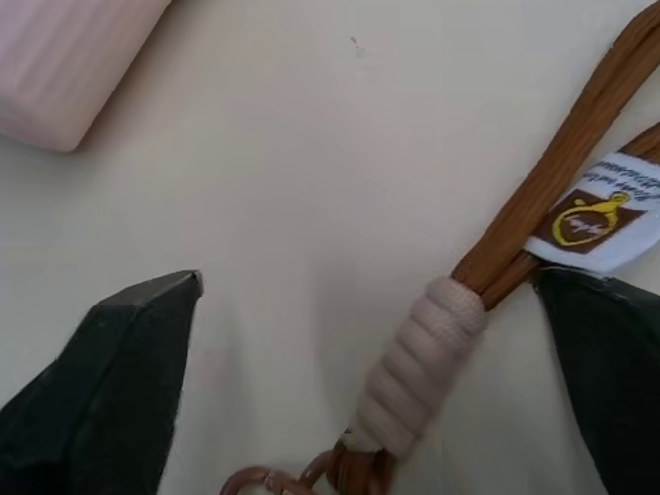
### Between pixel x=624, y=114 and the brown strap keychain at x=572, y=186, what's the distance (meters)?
Somewhere around 0.022 m.

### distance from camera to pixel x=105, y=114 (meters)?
0.180 m.

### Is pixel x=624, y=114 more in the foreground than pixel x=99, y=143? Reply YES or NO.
YES

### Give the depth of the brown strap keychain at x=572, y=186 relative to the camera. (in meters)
That's 0.101 m.

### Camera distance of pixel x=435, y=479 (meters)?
About 0.097 m.

